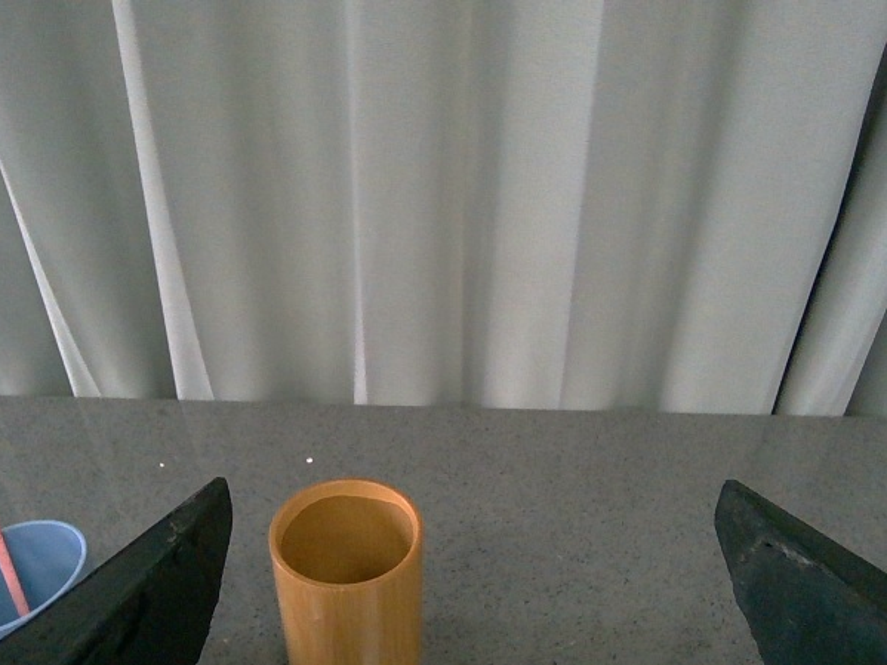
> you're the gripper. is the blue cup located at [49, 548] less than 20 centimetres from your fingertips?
no
